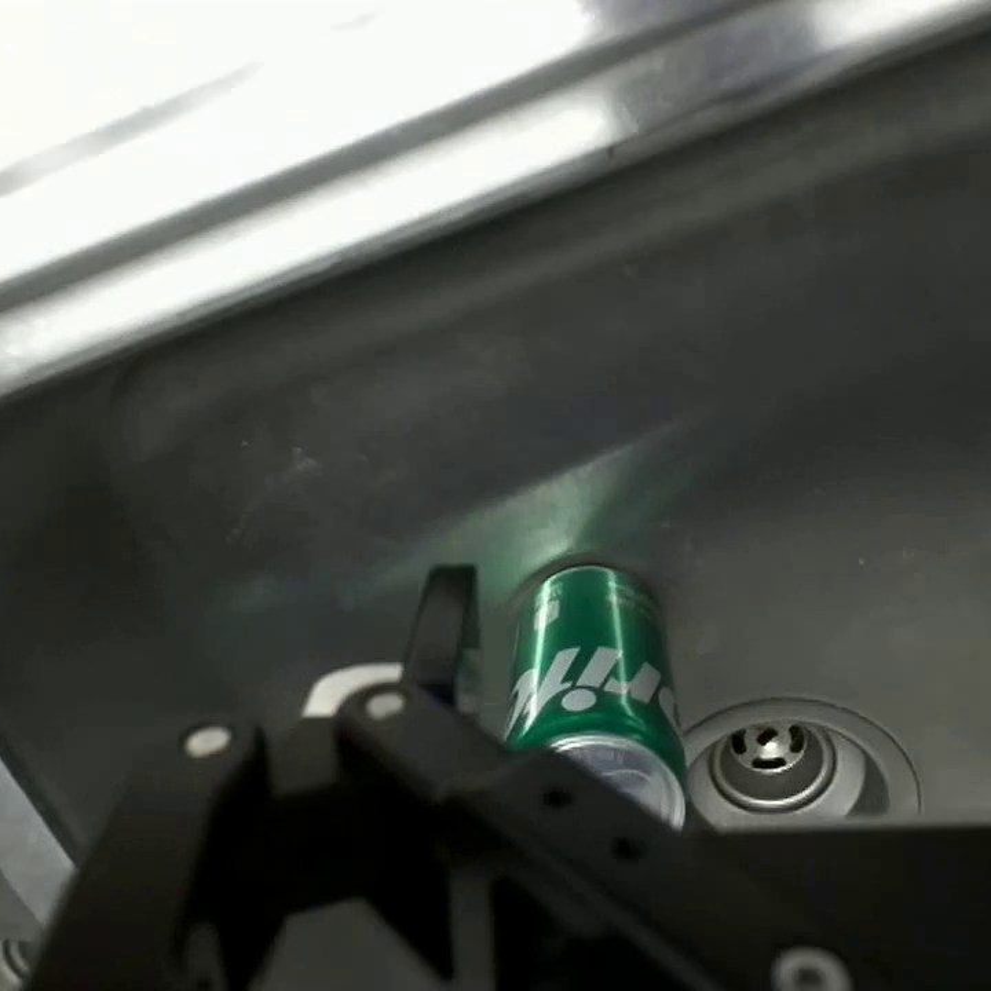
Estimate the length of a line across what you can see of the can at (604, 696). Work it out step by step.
Actual size: about 5.2 cm
Edge pixels: (511, 696), (675, 696)
Apparent size = 675 - 511 = 164 px
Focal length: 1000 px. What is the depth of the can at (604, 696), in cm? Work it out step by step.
Distance from the camera = focal length * actual size / apparent size = 1000 * 5.2 / 164 = 31.7 cm
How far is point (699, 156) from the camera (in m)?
0.32
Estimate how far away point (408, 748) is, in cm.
10.5
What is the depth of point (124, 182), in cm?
20.5
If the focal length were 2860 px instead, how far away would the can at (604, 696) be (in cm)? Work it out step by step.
Distance from the camera = focal length * actual size / apparent size = 2860 * 5.2 / 164 = 90.7 cm
